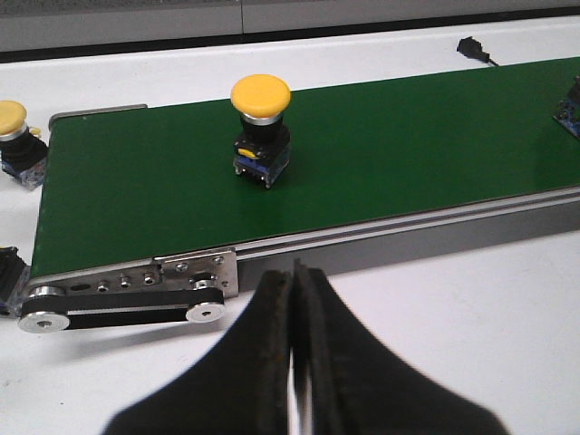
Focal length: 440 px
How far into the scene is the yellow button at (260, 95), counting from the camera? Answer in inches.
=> It's 10.6 in away.
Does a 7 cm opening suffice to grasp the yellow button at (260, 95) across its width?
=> Yes.
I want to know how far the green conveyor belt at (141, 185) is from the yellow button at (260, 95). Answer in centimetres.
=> Estimated: 12.2 cm.
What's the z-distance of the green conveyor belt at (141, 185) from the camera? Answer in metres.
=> Approximately 0.330 m.
